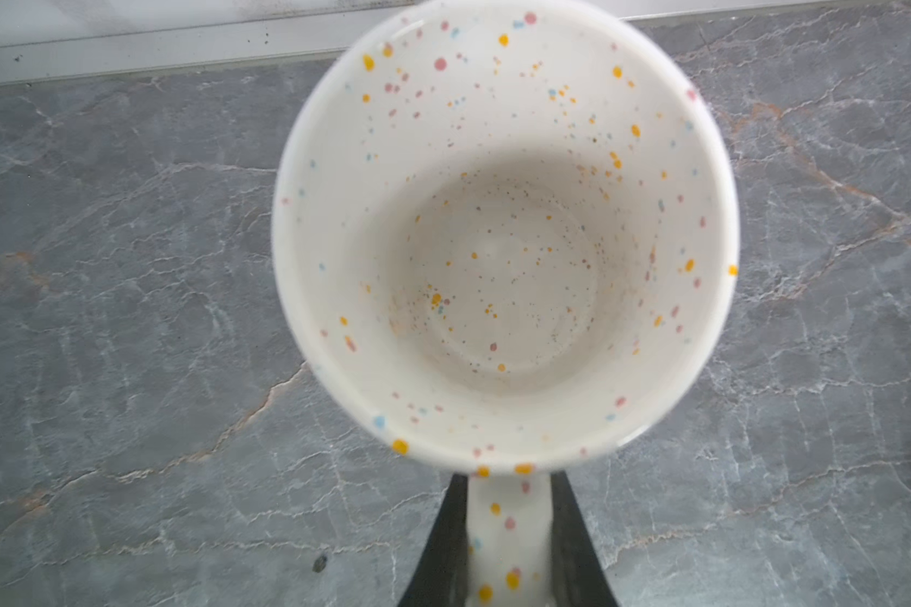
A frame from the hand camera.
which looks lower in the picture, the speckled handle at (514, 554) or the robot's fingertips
the speckled handle at (514, 554)
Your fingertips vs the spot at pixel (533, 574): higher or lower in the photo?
higher
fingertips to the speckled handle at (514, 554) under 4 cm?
yes
